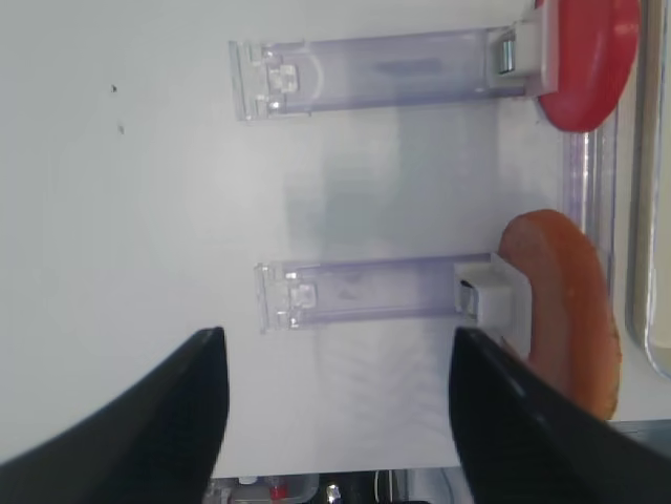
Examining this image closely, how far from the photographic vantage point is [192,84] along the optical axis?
26.4 centimetres

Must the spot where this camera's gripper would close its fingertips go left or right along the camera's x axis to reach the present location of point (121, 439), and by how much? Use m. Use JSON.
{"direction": "left", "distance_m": 0.031}

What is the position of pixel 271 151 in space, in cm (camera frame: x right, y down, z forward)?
(-3.5, -4.0, 27.1)

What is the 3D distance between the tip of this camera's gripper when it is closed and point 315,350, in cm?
17.5

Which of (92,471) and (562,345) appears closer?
(92,471)

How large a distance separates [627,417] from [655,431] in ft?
0.067

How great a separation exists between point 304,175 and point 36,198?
14.3 cm

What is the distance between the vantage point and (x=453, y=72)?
0.264 metres

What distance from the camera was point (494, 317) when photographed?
242 mm

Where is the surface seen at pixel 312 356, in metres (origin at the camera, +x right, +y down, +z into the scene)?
(-0.013, 0.072, 0.291)

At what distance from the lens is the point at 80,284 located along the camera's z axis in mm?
283

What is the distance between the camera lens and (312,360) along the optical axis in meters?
0.291

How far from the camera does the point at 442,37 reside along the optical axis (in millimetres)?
261

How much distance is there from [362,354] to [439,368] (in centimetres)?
4.5

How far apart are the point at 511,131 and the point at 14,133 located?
10.18 inches

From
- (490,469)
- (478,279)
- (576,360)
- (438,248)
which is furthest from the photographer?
(438,248)

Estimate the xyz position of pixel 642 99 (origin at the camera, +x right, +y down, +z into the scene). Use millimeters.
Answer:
(154, -65, 261)

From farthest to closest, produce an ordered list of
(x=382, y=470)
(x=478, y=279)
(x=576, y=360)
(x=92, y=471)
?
1. (x=382, y=470)
2. (x=478, y=279)
3. (x=576, y=360)
4. (x=92, y=471)

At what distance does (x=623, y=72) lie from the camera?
19.0cm

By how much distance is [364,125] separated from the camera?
26.9 centimetres

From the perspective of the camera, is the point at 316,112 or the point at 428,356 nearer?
the point at 316,112

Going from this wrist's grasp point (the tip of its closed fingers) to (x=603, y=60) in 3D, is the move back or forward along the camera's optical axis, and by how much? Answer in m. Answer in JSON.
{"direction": "forward", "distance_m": 0.070}

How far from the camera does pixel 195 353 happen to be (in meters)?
0.101

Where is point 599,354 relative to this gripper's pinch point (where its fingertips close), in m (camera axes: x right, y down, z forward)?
(0.094, 0.017, 0.066)

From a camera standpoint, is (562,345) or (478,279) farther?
(478,279)

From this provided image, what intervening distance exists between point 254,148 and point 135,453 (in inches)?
8.40
